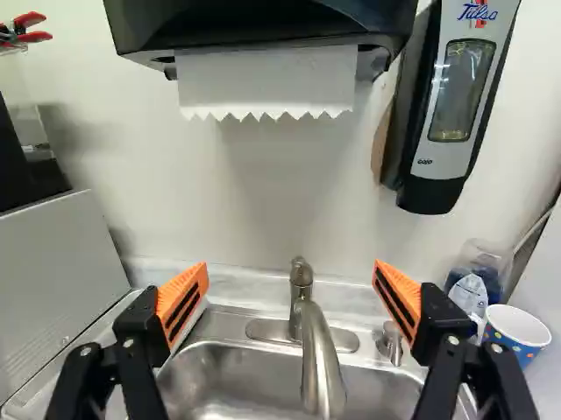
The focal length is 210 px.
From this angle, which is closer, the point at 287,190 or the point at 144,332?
the point at 144,332

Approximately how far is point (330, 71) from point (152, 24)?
17.2 cm

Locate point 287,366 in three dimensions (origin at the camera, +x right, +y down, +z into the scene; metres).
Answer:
(-0.003, 0.313, 0.451)

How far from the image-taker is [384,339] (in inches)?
17.44

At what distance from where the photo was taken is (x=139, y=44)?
0.655ft

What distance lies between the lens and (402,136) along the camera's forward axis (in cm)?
32.3

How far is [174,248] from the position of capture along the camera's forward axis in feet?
1.882

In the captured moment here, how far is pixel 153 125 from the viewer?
44.5 centimetres

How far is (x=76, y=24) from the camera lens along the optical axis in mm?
382

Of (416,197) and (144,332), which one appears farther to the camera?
(416,197)

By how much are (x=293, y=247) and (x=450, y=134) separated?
1.198 ft

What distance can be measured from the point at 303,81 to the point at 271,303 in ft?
1.651

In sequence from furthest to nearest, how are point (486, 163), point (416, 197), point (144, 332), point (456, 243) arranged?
point (456, 243) → point (486, 163) → point (416, 197) → point (144, 332)

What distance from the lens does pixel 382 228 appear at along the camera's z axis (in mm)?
460

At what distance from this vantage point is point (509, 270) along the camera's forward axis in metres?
0.402

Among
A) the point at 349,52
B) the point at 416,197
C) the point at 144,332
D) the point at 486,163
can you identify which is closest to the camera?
the point at 144,332

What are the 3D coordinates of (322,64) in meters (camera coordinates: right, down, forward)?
(0.033, -0.157, 0.206)

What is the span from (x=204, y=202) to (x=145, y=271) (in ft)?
0.950

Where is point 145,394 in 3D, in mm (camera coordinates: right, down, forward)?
(-58, 70, 83)

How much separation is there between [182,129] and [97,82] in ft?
0.661

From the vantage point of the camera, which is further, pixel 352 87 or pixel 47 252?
pixel 47 252

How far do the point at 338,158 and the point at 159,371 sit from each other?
54.2cm

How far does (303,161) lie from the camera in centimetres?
43.0
